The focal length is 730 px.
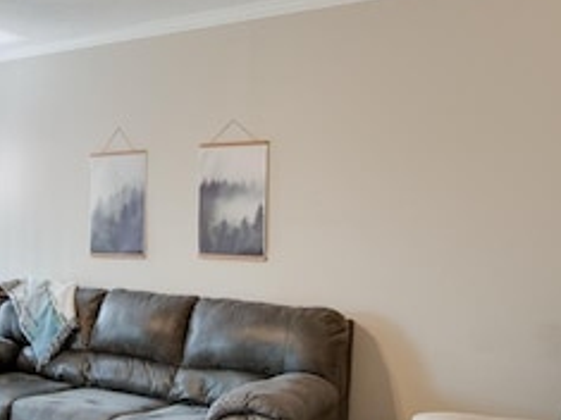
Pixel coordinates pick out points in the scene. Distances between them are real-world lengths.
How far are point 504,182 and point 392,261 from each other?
2.07ft

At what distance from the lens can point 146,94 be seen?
4.42 metres

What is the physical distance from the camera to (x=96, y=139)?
4.60 m

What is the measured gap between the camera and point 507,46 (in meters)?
3.47

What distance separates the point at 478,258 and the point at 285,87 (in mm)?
1329

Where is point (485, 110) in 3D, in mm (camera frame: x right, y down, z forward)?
(915, -449, 3508)

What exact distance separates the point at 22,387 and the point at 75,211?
4.28ft

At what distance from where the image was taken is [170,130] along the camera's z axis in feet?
14.2

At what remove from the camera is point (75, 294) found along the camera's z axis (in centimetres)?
428

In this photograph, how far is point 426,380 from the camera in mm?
3584

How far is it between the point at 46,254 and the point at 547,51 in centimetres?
323

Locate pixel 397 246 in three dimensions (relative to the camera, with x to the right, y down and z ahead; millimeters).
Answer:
(550, 183, 3672)

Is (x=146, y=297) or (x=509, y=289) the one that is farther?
(x=146, y=297)

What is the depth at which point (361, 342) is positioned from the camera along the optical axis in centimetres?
373

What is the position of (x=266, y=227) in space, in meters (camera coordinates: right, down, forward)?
(-0.09, 0.10, 3.99)

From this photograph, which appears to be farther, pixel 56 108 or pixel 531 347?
pixel 56 108

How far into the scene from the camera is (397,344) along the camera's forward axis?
366 centimetres

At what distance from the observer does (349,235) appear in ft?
12.4

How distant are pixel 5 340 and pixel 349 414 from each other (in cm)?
208

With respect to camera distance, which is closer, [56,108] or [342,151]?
[342,151]

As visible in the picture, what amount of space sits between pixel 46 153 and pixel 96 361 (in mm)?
1559
